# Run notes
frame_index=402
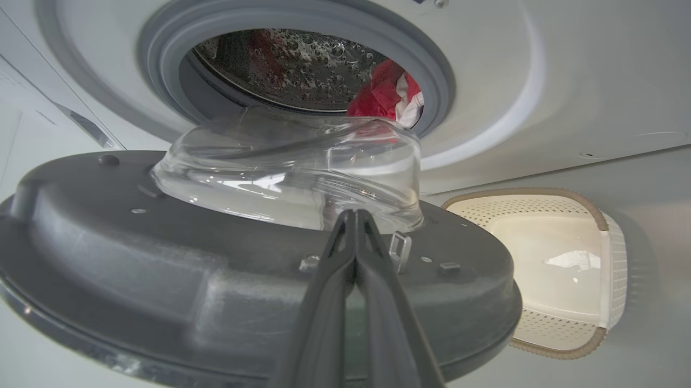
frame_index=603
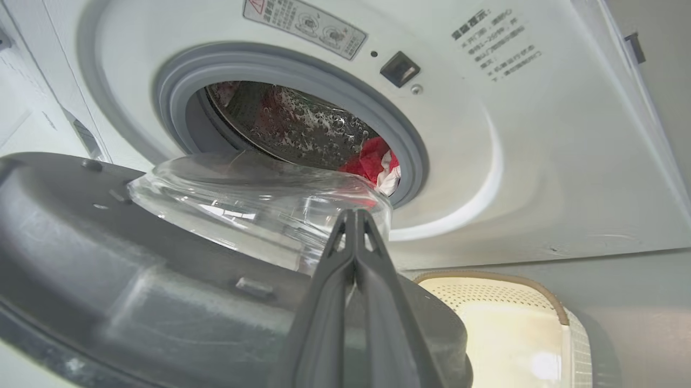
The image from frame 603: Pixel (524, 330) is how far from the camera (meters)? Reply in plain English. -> It's 0.429 m away.
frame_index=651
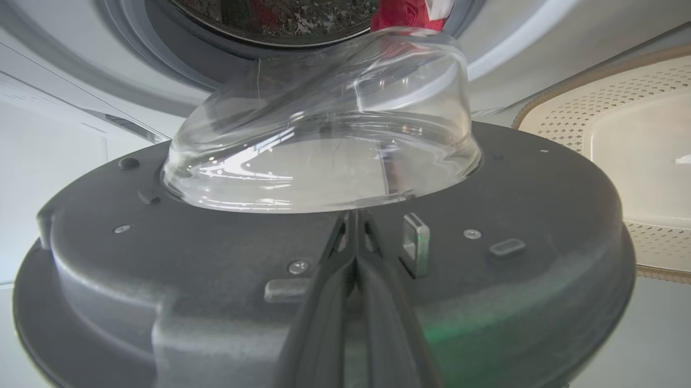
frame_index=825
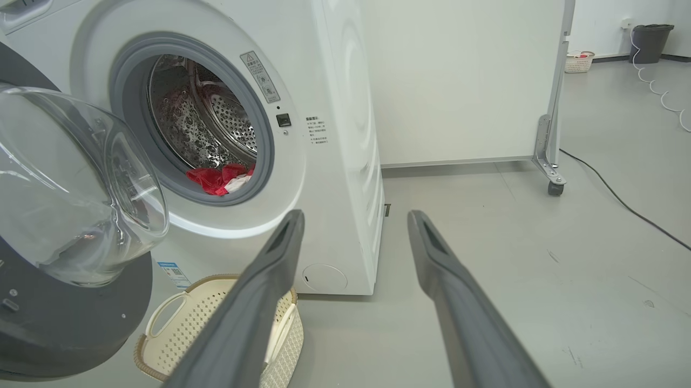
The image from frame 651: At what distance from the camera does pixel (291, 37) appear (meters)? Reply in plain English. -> Its depth is about 0.381 m.
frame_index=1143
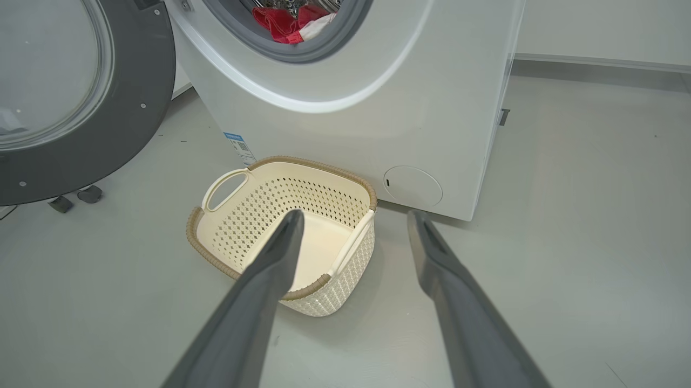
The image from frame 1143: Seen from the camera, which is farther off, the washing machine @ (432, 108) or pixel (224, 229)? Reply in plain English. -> Pixel (224, 229) is more distant.
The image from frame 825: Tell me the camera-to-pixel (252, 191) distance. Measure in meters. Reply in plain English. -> Close to 0.483 m.
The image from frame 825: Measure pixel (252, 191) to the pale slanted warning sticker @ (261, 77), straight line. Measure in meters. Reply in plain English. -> The distance is about 0.191 m.
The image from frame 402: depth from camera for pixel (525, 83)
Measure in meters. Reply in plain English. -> 0.177 m or so.
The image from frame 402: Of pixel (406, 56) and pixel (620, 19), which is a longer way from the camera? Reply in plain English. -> Probably pixel (406, 56).
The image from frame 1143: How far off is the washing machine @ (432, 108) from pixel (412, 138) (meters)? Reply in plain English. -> About 0.056 m.
